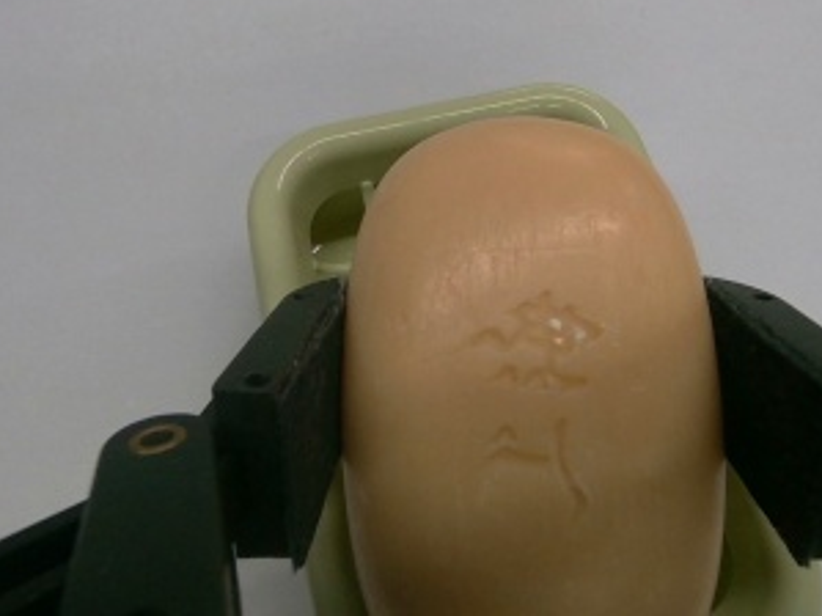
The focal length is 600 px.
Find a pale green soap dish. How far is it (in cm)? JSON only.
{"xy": [317, 180], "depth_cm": 12.6}
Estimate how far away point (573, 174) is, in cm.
8.3
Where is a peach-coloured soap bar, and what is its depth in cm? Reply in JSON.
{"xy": [537, 457], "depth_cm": 7.2}
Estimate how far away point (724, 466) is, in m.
0.084
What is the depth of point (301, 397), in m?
0.071
